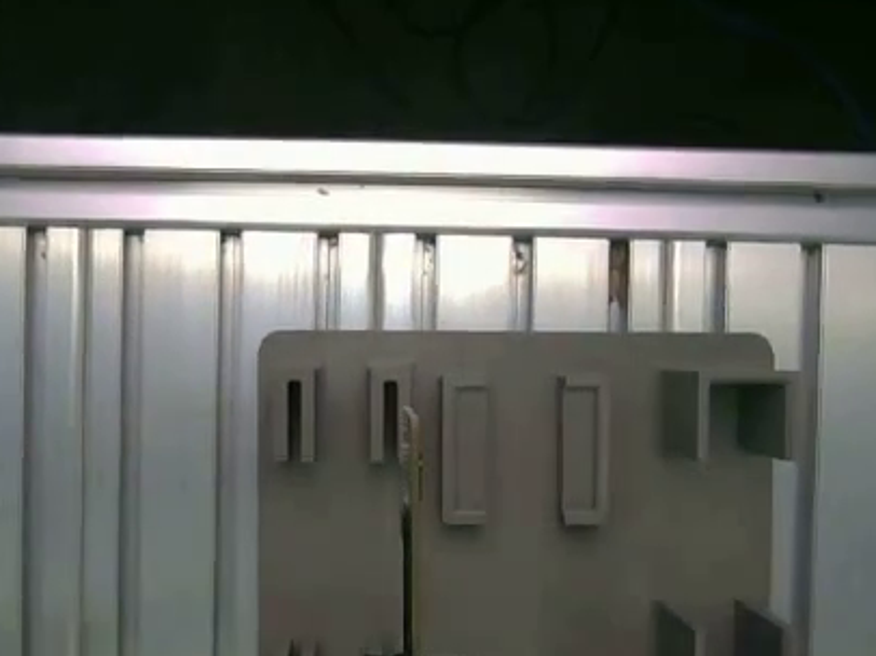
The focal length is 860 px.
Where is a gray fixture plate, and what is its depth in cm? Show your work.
Position in the image: (568, 516)
Edges: (260, 556), (769, 561)
Size in the image = √((769 - 260)² + (561 - 556)²) = 509 px
Real size ≈ 20.6 cm
Depth = focal length · real size / size in the image = 860 · 20.6 / 509 = 34.8 cm
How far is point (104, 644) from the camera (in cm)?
35.2
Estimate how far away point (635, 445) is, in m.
0.34
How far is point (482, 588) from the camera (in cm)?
34.4
